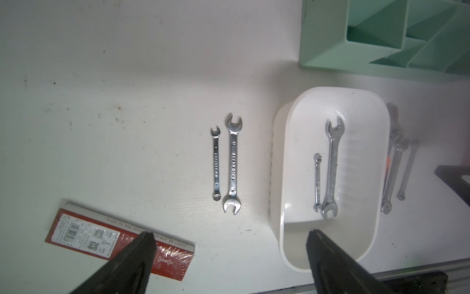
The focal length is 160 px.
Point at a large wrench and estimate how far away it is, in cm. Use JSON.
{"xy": [230, 200], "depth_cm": 27.1}
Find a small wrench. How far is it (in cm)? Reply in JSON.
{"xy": [415, 143], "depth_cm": 33.5}
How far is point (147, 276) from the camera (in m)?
0.09
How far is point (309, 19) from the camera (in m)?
0.24
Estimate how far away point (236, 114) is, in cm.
26.1
